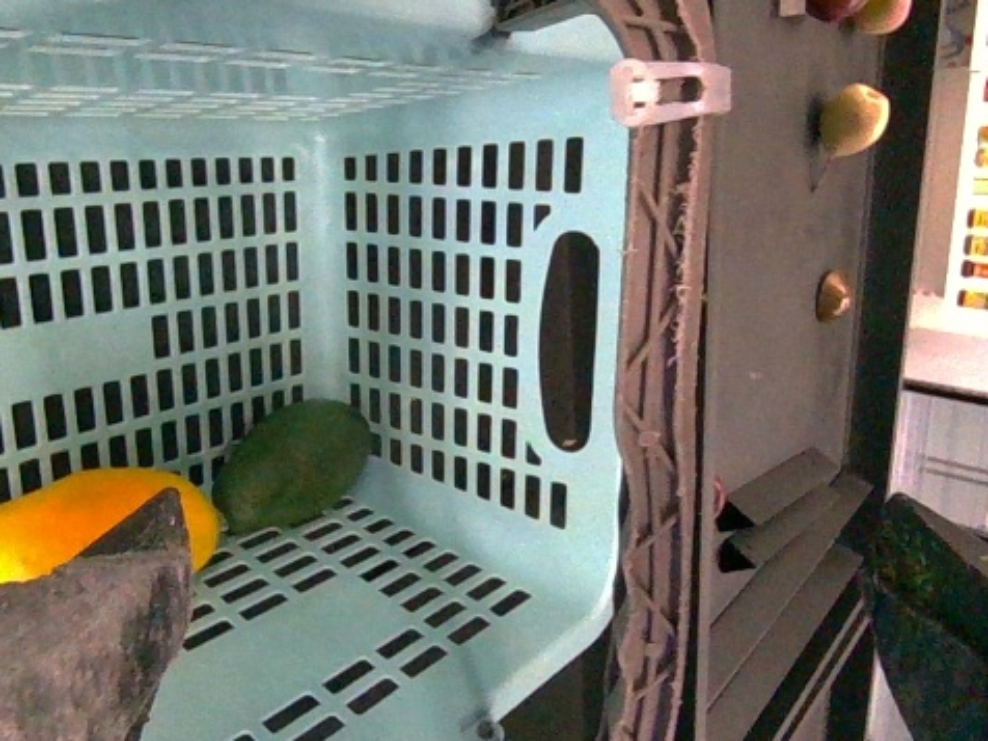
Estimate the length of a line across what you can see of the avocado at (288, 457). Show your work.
True span ≈ 5.9 cm
Opposite edges: (267, 415), (317, 516)
Span in the image = √((317 - 267)² + (516 - 415)²) = 113 px
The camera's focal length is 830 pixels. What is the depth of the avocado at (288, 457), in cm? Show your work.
Depth = focal length × true span / span in the image = 830 × 5.9 / 113 = 43.3 cm
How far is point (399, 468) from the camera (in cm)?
47.5
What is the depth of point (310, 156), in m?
0.449
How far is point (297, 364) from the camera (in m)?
0.469
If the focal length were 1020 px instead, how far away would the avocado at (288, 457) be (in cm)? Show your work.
Depth = focal length × true span / span in the image = 1020 × 5.9 / 113 = 53.3 cm
